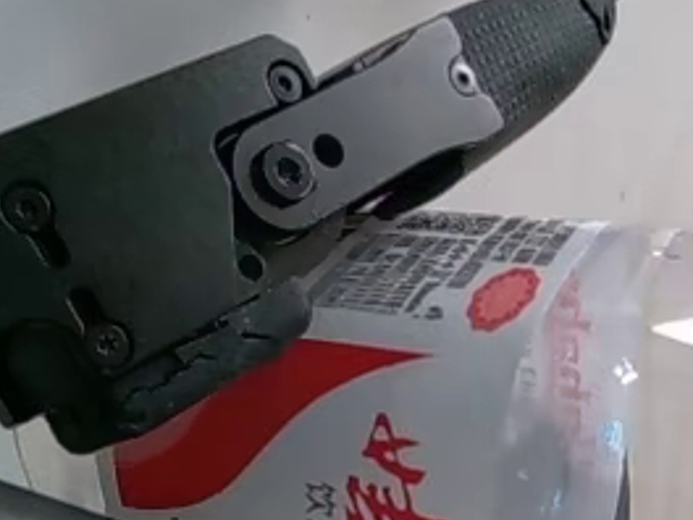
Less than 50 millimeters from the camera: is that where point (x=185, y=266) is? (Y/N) N
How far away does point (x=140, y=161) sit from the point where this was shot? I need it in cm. 8.5 centimeters
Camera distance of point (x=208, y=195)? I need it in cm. 8.8 centimeters
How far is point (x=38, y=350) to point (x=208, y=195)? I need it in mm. 19 millimeters
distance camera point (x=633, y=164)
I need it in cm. 33.9 centimeters
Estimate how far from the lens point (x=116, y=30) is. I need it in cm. 19.3 centimeters
